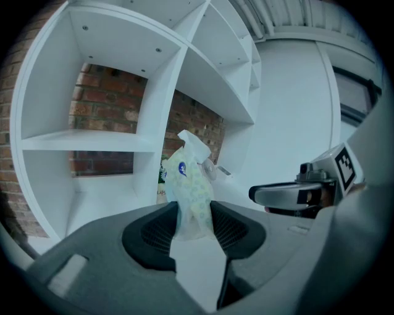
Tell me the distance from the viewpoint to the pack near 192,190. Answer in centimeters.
9.6 cm

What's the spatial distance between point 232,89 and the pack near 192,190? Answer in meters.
0.394 m

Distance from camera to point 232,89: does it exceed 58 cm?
nope

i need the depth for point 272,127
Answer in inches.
21.5 in

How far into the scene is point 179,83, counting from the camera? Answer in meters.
0.324 m

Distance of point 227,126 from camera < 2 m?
yep

